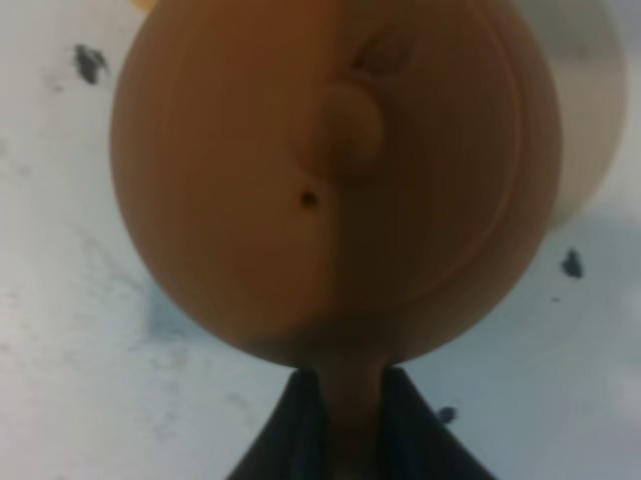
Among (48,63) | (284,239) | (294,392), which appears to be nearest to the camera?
(294,392)

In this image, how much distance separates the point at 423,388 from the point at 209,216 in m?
0.114

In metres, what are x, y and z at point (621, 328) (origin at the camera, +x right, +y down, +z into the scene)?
(0.114, 0.033, 0.236)

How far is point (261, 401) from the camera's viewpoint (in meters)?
0.209

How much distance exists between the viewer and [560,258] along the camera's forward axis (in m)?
0.228

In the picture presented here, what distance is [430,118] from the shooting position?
151mm

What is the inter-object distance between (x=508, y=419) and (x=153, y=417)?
5.05 inches

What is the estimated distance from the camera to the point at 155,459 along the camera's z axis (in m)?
0.203

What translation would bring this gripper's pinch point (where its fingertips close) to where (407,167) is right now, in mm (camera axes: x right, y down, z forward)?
(18, -48, 30)

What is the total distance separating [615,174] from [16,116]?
206 mm

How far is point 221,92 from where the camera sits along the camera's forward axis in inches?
5.81

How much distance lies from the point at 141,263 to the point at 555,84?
0.508 ft

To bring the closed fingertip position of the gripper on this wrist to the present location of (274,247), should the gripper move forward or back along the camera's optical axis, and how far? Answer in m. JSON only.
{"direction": "forward", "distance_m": 0.027}

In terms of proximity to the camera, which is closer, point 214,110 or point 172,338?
point 214,110

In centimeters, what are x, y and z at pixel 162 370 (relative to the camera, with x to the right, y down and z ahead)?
(-5.2, 4.2, 20.1)

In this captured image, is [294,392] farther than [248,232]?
No

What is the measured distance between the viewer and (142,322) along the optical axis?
19.8cm

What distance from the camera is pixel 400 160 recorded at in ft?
0.493

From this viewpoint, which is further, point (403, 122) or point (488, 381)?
point (488, 381)

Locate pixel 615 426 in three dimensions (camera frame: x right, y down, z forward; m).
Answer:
(0.114, 0.072, 0.241)

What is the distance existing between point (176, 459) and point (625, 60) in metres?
0.212

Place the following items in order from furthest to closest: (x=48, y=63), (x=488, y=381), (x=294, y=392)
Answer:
(x=488, y=381)
(x=48, y=63)
(x=294, y=392)

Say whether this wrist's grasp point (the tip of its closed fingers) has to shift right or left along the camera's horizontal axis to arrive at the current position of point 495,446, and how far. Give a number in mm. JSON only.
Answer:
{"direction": "right", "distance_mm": 62}

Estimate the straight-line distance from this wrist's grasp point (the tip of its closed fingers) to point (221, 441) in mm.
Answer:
102

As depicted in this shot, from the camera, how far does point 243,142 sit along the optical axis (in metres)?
0.148

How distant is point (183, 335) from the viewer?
0.201 meters

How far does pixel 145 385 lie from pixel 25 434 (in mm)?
39
